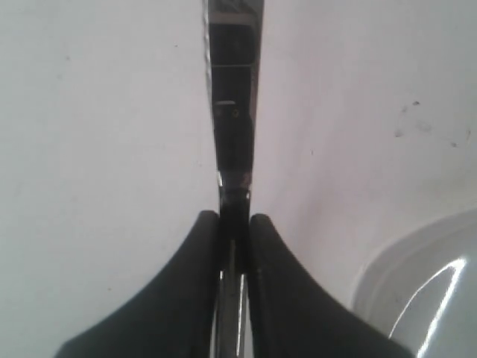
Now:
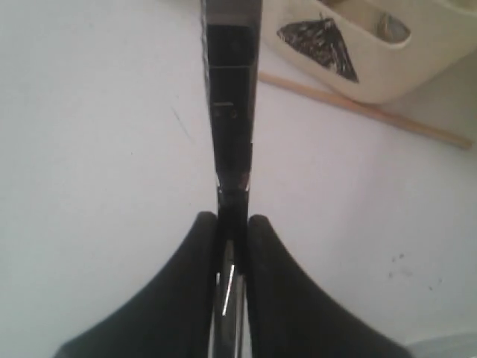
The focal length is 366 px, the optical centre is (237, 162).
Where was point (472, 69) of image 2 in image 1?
out of view
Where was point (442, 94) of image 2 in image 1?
out of view
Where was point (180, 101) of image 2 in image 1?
out of view
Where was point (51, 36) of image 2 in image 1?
out of view
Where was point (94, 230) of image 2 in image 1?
out of view
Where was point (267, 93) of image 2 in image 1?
out of view
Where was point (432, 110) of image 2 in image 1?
out of view
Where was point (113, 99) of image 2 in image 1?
out of view
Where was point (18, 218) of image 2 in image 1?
out of view
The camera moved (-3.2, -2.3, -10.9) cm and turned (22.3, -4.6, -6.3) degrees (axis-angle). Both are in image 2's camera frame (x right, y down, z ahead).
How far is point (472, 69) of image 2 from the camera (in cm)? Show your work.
In image 1: out of view, so can't triangulate
Estimated depth ≈ 36.5 cm
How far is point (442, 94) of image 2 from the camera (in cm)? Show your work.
In image 1: out of view, so can't triangulate
Estimated depth ≈ 35.6 cm
